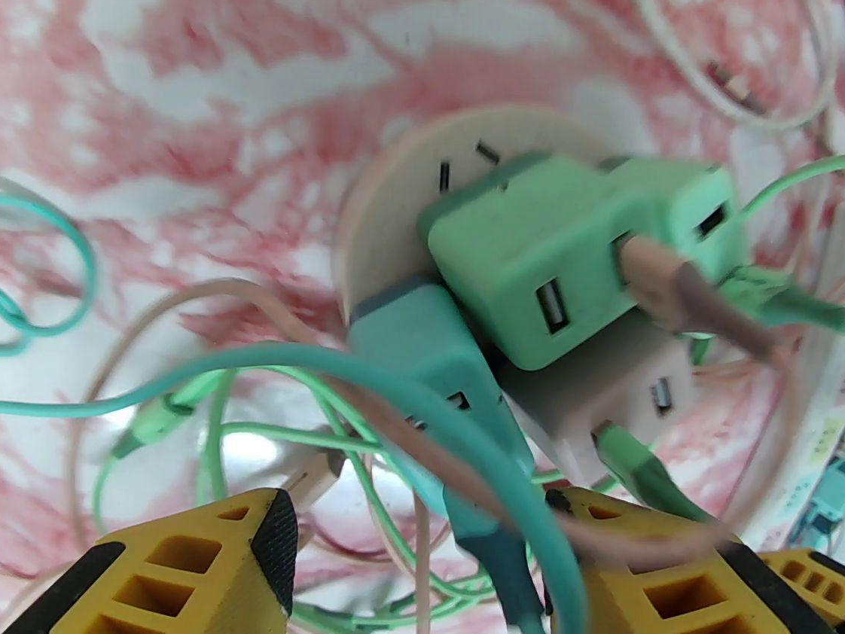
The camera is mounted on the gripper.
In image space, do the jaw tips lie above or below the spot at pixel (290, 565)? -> In the picture, the jaw tips are above the spot at pixel (290, 565).
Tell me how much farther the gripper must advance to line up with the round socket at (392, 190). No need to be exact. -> Moving straight along its axis, the tool tip reaches the level of the round socket at (392, 190) after 0.06 metres.
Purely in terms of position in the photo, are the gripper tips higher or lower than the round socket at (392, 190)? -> In the photo, the gripper tips appear lower than the round socket at (392, 190).
